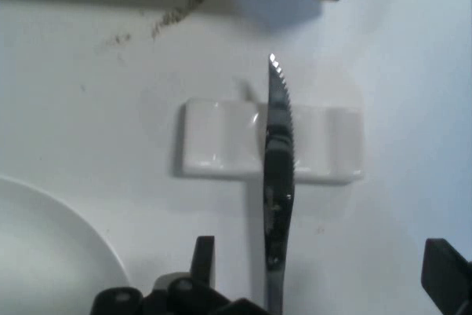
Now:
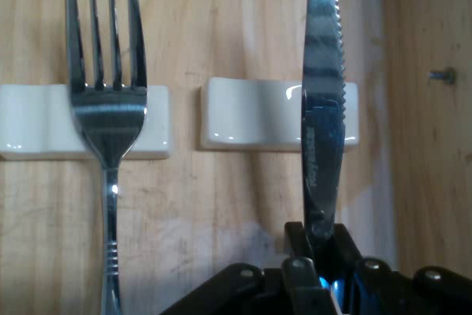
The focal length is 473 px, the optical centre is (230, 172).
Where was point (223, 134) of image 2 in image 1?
out of view
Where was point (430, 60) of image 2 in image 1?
out of view
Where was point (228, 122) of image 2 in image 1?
out of view
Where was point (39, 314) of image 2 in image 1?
out of view
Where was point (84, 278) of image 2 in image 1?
out of view
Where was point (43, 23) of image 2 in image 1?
out of view
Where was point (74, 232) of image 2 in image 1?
out of view
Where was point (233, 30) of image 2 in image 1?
out of view
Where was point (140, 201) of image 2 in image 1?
out of view
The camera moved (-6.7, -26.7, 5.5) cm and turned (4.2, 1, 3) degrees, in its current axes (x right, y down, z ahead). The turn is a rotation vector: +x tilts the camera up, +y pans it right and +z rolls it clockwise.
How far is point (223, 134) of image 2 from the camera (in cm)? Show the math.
Match in image 1: out of view, so can't triangulate
Depth: about 22.3 cm
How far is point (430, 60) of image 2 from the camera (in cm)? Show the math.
Match in image 1: out of view, so can't triangulate
Depth: about 22.4 cm
